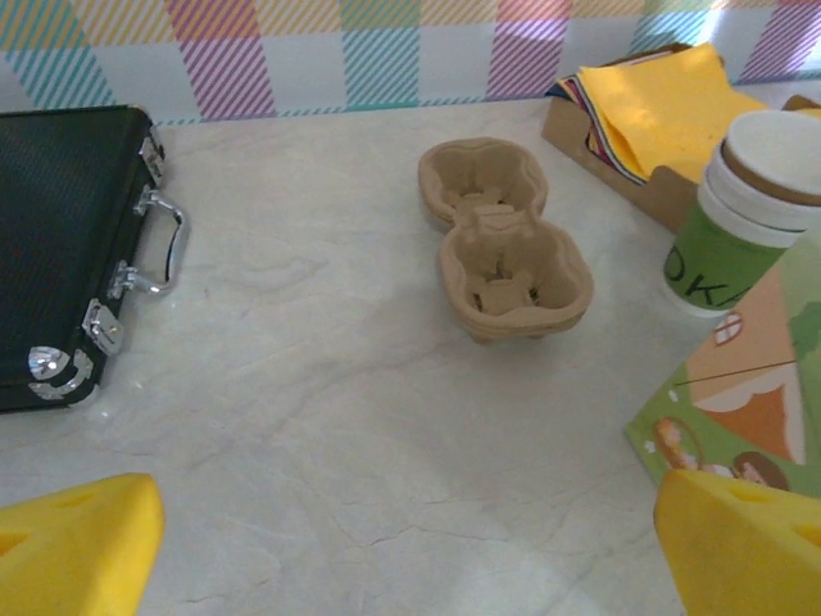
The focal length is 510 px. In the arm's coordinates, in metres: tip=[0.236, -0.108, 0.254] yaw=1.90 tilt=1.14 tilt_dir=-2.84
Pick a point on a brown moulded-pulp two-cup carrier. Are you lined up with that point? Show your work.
Brown moulded-pulp two-cup carrier: at (507, 244)
Spot straight below the gripper: below the image
Error right in the image ~ 0.092 m
Error up in the image ~ 0.264 m
Image right, in the arm's axes = (cos(yaw), sin(yaw)) = (cos(1.90), sin(1.90)) = (-0.323, 0.946)
Image up, in the arm's axes = (-sin(yaw), cos(yaw)) = (-0.946, -0.323)
Move = error right * image right + error up * image up = 0.092 * (-0.323, 0.946) + 0.264 * (-0.946, -0.323) = (-0.279, 0.002) m
New position = tip + move = (0.236, -0.108) + (-0.279, 0.002) = (-0.043, -0.106) m
Distance to move = sqrt((-0.279)**2 + 0.002**2) = 0.279 m
Lined up (within 0.02 m)? 0.279 >= 0.02, so no
